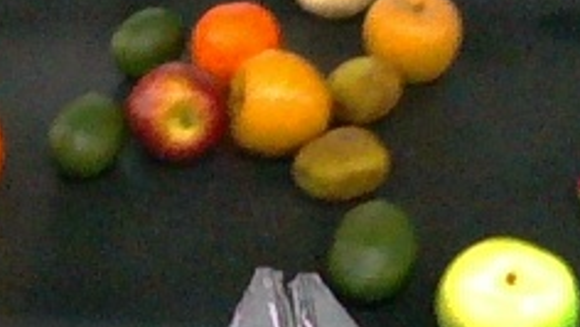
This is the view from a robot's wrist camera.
After rotating the photo 90 degrees counterclockwise, is the red apple seen at (175, 104) lower or higher than the green apple seen at (507, 301)?
=> lower
If you pan a magnifier downward starting at the photo's top edge, which of the red apple seen at (175, 104) or the green apple seen at (507, 301) does it pass over first?
=> the red apple
If this photo were rotated 90 degrees clockwise, would the green apple seen at (507, 301) be below or above the red apple seen at (175, 104)?
=> below
